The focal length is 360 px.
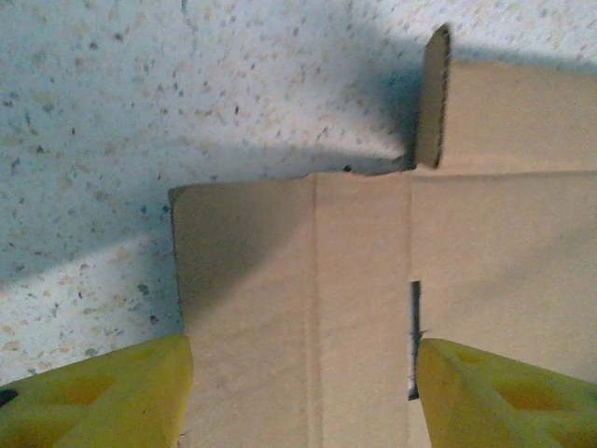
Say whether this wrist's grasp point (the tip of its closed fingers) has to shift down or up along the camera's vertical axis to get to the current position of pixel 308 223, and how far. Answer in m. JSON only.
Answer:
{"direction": "up", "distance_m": 0.034}

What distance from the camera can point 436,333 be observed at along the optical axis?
0.590ft

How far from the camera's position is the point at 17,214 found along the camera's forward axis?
115 mm

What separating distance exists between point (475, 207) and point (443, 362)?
0.130 meters

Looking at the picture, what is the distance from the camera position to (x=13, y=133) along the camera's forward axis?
0.371 feet

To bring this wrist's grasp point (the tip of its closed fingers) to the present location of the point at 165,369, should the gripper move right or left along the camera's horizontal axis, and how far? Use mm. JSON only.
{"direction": "left", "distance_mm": 30}

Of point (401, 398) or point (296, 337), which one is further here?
point (401, 398)

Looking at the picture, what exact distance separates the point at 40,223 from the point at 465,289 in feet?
0.612

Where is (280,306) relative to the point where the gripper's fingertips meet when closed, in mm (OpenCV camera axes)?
(-9, 0, 56)

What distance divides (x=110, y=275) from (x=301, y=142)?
8.7cm

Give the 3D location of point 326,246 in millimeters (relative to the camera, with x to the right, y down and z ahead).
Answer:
(12, 10, 155)

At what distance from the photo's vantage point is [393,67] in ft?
0.535

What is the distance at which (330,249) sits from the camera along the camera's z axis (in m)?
0.156

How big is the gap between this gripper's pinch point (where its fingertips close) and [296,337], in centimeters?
6.1

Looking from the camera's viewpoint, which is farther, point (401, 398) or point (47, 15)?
point (401, 398)

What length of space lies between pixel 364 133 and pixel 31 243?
0.131 m

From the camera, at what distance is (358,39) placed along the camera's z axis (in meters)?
0.156

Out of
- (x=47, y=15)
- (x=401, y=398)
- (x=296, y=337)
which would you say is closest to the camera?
(x=47, y=15)

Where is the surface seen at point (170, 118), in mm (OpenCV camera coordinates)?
(-46, -38, 130)

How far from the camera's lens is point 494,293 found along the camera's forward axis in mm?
193

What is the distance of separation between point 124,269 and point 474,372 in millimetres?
112

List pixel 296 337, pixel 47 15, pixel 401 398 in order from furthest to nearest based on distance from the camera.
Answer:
pixel 401 398, pixel 296 337, pixel 47 15

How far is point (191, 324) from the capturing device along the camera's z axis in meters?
0.136

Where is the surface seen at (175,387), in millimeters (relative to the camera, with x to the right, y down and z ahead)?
(-28, 38, 84)

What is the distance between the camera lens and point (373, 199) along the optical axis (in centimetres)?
16.3

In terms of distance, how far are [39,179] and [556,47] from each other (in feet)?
0.847
